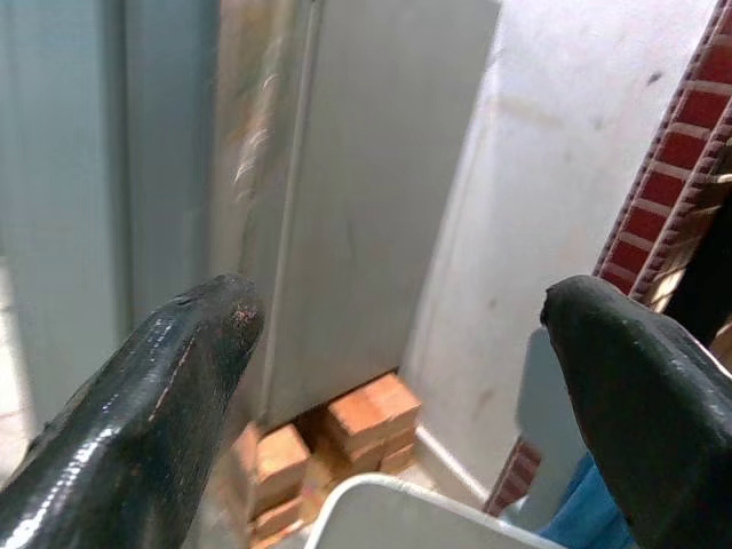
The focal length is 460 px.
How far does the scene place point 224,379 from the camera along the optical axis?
0.264ft

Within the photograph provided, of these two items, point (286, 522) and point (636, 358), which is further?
point (286, 522)

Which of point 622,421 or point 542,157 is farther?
point 542,157

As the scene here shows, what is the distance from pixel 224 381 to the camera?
8.1cm

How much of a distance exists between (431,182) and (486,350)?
37.9 cm

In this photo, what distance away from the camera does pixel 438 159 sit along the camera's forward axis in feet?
2.523

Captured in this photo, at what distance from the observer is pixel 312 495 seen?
0.857 m

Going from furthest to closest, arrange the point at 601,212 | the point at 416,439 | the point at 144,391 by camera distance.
the point at 416,439, the point at 601,212, the point at 144,391

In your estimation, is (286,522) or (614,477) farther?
(286,522)

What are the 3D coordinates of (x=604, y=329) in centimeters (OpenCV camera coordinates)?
(4.2, 1.0, 8.1)

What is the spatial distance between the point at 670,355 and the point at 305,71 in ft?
1.684

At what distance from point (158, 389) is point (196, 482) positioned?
1.9 centimetres

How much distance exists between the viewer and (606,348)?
0.260 ft

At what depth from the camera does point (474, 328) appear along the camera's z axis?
0.969 metres

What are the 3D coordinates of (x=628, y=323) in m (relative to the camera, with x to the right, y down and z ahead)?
(0.044, 0.009, 0.077)

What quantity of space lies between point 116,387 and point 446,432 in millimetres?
1099

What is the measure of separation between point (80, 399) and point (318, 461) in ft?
3.018

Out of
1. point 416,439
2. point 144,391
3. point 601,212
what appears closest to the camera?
point 144,391

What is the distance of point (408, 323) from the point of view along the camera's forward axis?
923mm

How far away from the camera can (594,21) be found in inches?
27.86

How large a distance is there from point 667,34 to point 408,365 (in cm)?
76.0

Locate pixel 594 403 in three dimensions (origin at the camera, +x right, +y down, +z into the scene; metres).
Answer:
(0.040, 0.023, 0.081)

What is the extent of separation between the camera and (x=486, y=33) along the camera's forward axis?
717 mm
